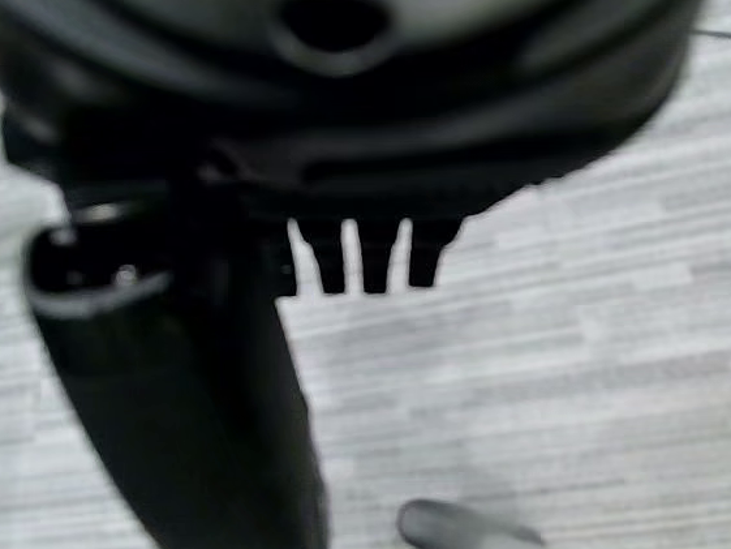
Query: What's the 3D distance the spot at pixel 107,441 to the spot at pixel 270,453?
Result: approximately 0.8 inches
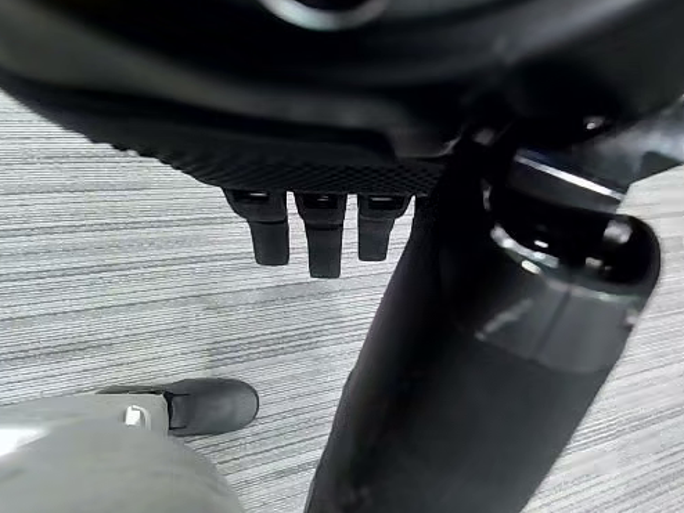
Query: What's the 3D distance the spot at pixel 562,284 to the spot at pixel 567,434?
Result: approximately 1.0 inches
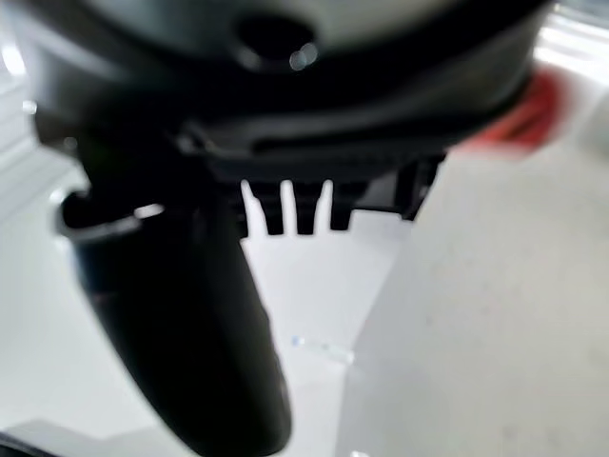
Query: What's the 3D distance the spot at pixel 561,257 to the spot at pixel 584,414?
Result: approximately 4.3 inches
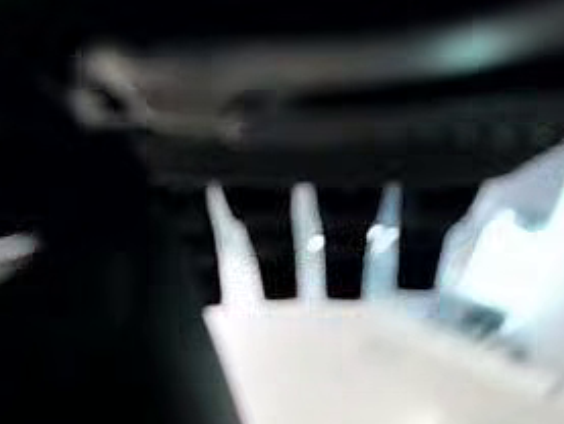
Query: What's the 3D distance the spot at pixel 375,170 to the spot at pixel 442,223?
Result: approximately 2.9 inches
